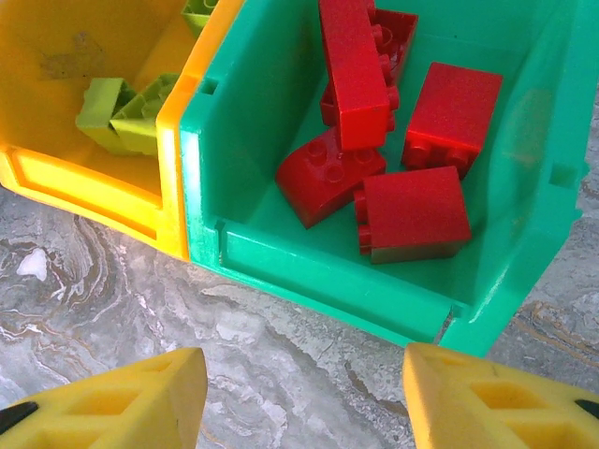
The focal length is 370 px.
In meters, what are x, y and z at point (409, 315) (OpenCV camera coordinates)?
(0.038, 0.032, 0.129)

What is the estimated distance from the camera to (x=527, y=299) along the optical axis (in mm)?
160

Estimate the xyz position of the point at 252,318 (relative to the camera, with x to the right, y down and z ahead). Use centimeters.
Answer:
(-2.4, 4.6, 18.0)

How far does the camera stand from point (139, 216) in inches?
6.40

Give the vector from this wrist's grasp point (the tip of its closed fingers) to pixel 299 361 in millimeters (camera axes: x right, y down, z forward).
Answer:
(-1, 28, 77)

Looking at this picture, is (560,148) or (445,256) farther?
(445,256)

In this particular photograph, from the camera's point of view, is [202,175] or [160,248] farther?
[160,248]

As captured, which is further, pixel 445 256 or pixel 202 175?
pixel 445 256

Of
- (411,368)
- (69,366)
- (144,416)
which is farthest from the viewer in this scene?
(69,366)

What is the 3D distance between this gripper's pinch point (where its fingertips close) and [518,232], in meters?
0.07

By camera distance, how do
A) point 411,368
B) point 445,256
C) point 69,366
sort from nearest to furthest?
point 411,368 → point 445,256 → point 69,366

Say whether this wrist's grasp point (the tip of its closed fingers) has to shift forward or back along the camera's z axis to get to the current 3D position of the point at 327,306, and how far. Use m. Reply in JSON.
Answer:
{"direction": "forward", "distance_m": 0.047}

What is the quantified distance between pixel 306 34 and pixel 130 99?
0.10 meters

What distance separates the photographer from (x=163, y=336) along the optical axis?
0.19 m

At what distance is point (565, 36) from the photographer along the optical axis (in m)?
0.12

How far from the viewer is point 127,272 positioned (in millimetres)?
201

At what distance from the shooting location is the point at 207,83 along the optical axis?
128 mm

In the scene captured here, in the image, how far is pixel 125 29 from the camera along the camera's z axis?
222mm

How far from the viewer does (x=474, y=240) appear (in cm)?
14.3

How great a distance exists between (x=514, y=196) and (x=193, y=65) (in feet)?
0.39

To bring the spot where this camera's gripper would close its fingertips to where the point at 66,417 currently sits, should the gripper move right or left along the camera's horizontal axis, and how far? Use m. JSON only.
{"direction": "left", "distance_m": 0.040}

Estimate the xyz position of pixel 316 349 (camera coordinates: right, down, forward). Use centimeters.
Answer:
(0.7, 5.8, 17.0)

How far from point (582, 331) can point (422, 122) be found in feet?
0.37

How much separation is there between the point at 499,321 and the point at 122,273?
18.3cm

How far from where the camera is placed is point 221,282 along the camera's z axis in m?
0.19

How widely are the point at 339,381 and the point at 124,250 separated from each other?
136 millimetres

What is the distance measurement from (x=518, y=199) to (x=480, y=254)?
26mm
